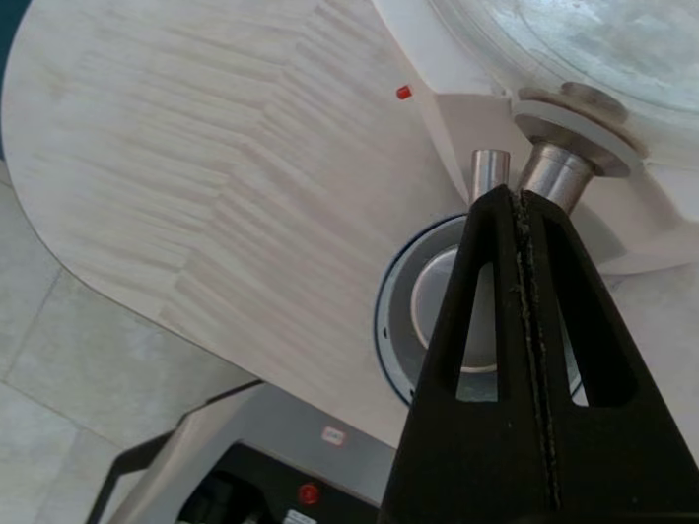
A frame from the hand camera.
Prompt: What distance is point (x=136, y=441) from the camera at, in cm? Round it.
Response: Approximately 125 cm

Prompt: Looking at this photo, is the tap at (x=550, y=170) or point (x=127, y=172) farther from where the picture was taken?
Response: Point (x=127, y=172)

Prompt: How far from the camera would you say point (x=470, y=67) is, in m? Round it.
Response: Approximately 0.15 m

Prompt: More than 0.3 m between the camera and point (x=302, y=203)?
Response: Yes

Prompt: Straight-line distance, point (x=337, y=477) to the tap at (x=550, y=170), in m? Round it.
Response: Approximately 0.84 m

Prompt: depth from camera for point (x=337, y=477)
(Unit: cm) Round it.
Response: Approximately 91 cm

